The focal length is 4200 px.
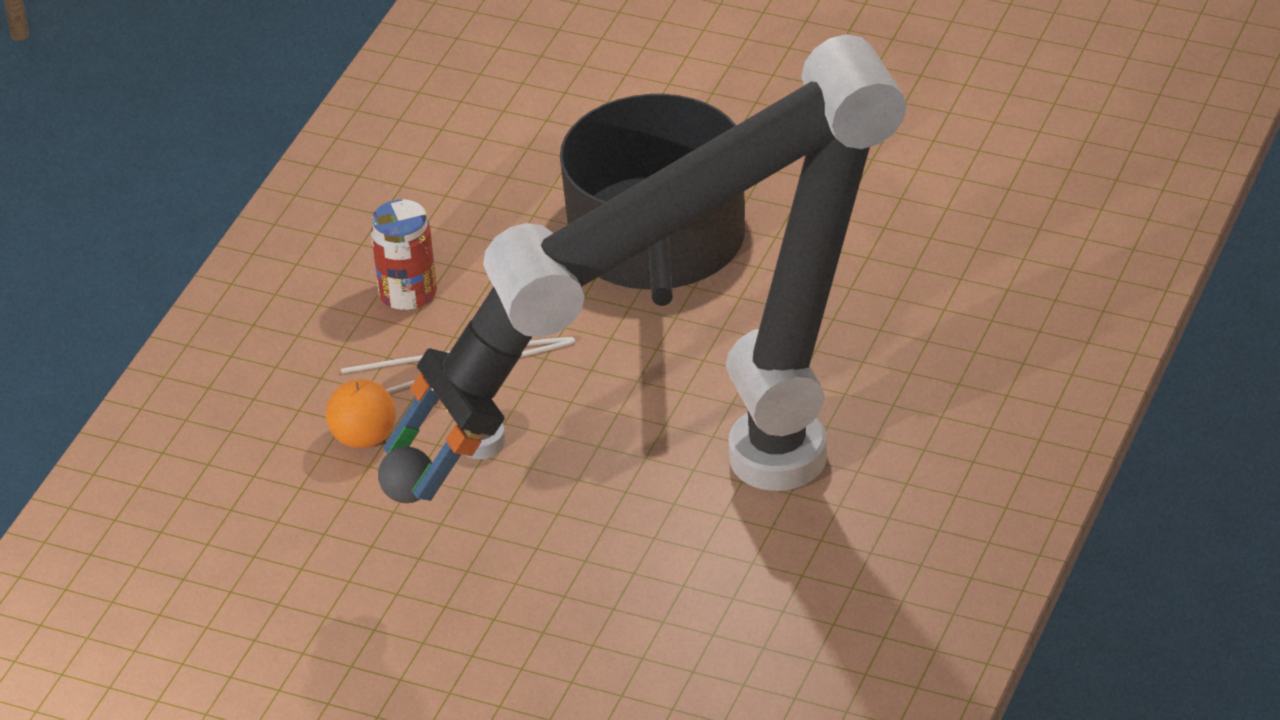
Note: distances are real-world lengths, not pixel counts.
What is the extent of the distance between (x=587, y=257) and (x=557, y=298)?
49mm

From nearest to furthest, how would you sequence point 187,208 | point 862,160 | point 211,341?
point 862,160
point 211,341
point 187,208

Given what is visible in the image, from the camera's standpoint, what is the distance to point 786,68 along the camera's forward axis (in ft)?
15.853

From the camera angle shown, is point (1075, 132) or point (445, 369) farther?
point (1075, 132)

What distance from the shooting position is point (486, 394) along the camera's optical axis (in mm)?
4118

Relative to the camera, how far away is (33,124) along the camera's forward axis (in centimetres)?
613.2

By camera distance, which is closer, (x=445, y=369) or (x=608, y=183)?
(x=445, y=369)

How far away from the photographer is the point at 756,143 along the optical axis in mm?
4041

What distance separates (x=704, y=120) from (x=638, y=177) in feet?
0.387

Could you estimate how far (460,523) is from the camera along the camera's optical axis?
14.102 feet

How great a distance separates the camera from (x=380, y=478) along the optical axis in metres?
4.169

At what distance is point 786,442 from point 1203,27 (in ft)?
2.899

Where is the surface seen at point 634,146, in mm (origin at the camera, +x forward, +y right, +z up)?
(4664, -6, 237)

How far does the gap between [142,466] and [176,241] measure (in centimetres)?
156.0

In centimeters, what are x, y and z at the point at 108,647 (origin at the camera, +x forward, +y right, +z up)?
(419.2, -53.0, -28.7)

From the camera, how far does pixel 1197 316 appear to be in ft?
18.659

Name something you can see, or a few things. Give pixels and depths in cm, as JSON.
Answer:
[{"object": "jar", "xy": [403, 254], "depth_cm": 449.1}]

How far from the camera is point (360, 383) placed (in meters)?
4.367
